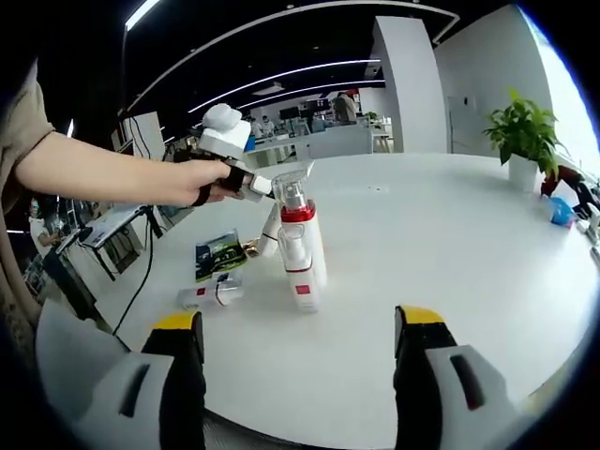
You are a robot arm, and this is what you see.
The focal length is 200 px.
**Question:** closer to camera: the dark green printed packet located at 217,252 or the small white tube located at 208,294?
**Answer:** The small white tube, it seems.

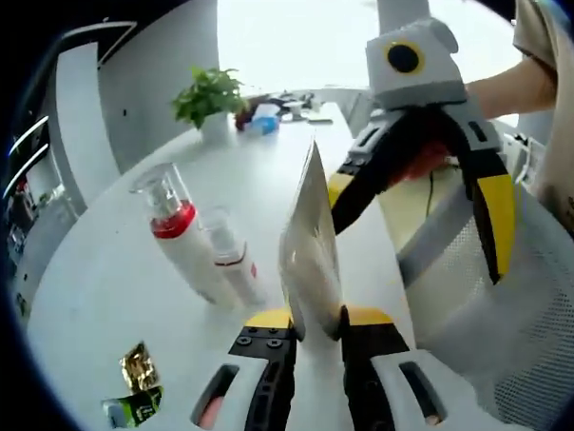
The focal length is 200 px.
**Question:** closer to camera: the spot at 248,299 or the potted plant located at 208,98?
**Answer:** The spot at 248,299, it seems.

